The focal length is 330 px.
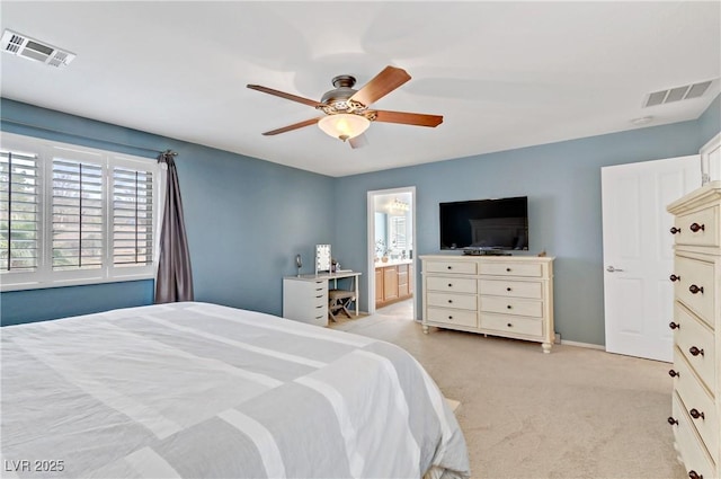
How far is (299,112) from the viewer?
2.97 metres

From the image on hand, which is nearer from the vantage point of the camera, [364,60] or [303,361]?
[303,361]

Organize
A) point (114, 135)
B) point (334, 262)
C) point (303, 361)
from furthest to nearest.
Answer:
1. point (334, 262)
2. point (114, 135)
3. point (303, 361)

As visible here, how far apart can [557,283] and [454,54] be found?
308 centimetres

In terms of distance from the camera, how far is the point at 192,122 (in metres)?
3.20

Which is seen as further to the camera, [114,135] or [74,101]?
[114,135]

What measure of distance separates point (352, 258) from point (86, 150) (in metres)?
3.78

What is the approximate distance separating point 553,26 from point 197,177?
3645 mm

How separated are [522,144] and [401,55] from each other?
8.64 feet

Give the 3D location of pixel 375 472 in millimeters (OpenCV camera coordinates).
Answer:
(54, 822, 1178)

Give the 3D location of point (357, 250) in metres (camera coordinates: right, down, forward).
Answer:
(-0.05, 0.19, 5.70)

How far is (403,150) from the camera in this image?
13.9ft

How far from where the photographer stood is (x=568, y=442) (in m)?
1.99

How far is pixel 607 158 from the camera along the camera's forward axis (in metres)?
3.68

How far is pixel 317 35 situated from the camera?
1863mm

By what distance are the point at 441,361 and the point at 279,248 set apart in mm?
2741

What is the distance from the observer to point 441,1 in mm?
1619

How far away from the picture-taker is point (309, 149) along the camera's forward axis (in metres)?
4.15

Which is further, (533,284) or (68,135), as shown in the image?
(533,284)

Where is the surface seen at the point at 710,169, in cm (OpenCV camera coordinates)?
(313, -62, 299)

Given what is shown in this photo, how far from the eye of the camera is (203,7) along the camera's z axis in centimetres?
164

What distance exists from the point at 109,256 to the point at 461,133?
3.73 metres

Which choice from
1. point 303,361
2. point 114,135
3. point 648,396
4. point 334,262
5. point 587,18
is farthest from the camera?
point 334,262
